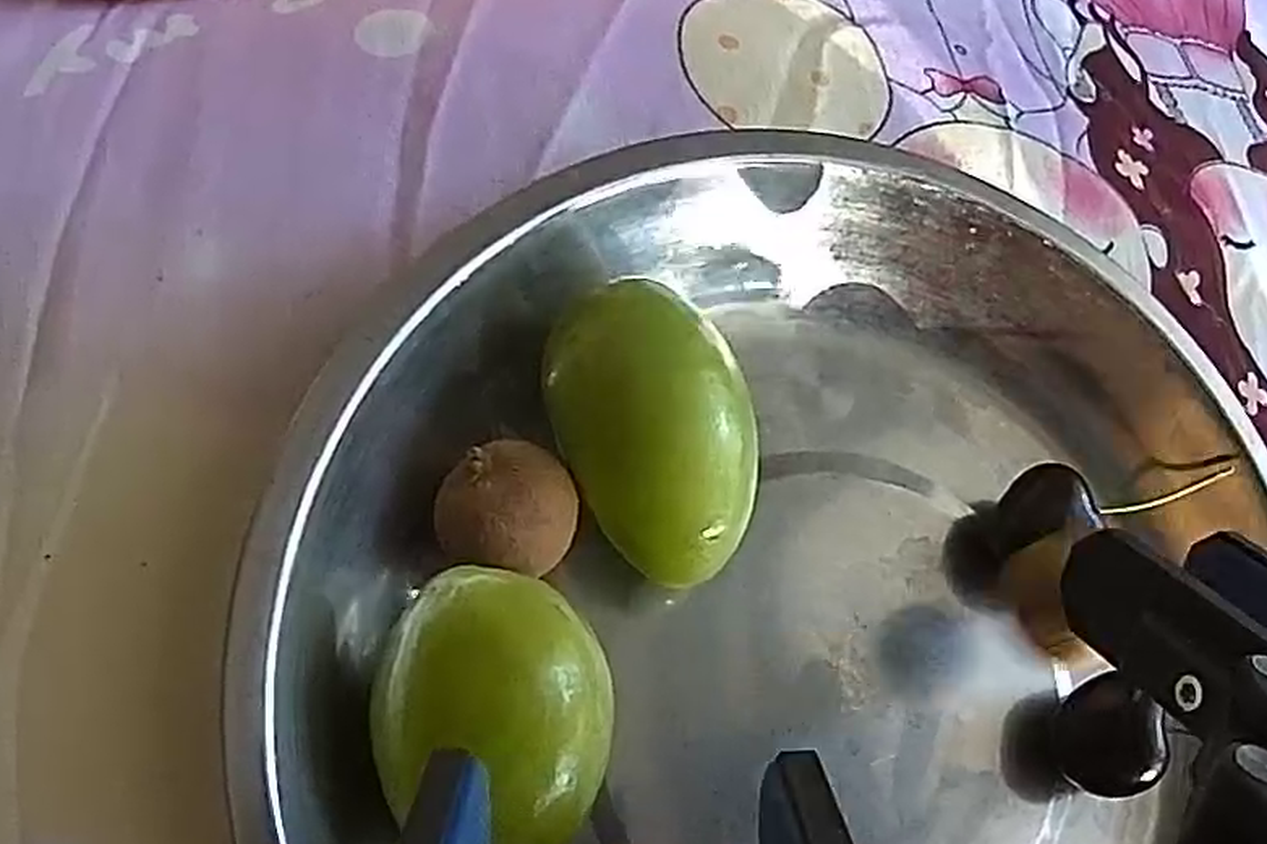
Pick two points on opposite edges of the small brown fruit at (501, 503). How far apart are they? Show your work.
True size: about 2.6 cm
Endpoints: (435, 491), (582, 518)
Size in pixels = sqrt((582 - 435)^2 + (518 - 491)^2) = 149 px
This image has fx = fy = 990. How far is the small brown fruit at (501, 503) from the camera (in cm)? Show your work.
Distance = focal length * true size / size in pixels = 990 * 2.6 / 149 = 17.3 cm
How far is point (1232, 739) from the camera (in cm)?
10.6
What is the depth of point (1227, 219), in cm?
26.6
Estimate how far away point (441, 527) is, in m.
0.174
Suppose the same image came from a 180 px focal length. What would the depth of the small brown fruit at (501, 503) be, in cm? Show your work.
Distance = focal length * true size / size in pixels = 180 * 2.6 / 149 = 3.1 cm
